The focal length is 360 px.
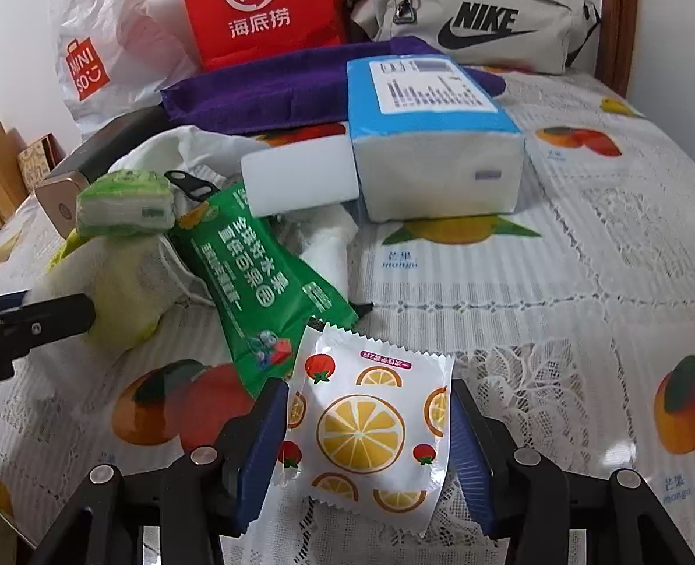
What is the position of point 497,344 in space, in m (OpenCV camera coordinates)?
(0.061, 0.025, 0.137)

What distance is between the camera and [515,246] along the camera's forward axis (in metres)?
0.173

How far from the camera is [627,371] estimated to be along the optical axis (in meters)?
0.115

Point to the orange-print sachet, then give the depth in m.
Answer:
[370,424], 0.109 m

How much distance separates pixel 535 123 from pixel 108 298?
0.352m

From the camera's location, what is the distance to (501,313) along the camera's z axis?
14.6 cm

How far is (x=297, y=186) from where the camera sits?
153 millimetres

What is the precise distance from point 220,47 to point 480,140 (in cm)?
48.9

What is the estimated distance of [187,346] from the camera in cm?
16.0

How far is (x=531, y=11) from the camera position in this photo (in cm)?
34.2

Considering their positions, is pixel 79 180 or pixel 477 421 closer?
pixel 477 421

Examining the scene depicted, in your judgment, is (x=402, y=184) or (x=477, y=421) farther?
(x=402, y=184)

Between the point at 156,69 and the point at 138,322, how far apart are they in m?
0.480

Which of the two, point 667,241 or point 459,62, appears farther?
point 459,62

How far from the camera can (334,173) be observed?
0.151 m

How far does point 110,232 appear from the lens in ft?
0.501

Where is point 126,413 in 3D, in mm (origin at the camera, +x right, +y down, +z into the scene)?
(-105, 60, 137)

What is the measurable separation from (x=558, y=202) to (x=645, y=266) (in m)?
0.069
